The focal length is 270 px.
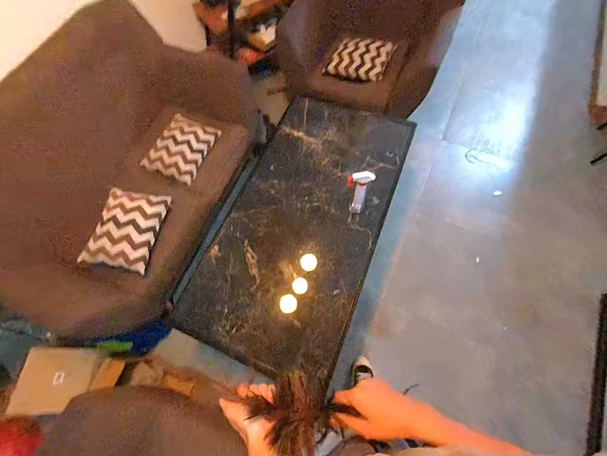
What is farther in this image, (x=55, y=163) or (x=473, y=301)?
(x=473, y=301)

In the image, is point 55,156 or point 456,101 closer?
point 55,156

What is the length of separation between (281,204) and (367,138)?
1.692 ft

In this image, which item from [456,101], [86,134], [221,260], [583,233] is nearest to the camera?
[221,260]

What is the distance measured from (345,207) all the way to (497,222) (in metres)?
1.22

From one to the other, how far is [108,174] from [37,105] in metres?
0.34

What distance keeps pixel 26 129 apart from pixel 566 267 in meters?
2.47

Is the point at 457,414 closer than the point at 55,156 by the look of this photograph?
No

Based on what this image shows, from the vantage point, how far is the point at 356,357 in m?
1.33

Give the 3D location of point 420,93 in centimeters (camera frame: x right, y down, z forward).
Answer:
(64.4, -74.0, 151.3)

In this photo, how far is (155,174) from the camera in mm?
1389

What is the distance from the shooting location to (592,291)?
132.5cm

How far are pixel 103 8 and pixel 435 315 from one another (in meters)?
2.20

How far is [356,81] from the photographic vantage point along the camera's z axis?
1.64m

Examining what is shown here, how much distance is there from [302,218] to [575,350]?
5.115 ft

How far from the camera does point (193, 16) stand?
167.0 centimetres

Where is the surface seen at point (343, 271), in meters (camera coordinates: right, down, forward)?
(0.154, 0.168, 1.061)

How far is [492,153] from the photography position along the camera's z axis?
69.35 inches

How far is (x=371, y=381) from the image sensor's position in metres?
0.48

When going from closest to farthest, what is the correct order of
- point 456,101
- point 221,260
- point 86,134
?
1. point 221,260
2. point 86,134
3. point 456,101

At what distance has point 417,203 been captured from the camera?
184.1cm

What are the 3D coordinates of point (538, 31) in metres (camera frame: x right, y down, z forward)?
(1.618, -1.349, 1.890)

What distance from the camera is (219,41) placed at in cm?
175.0
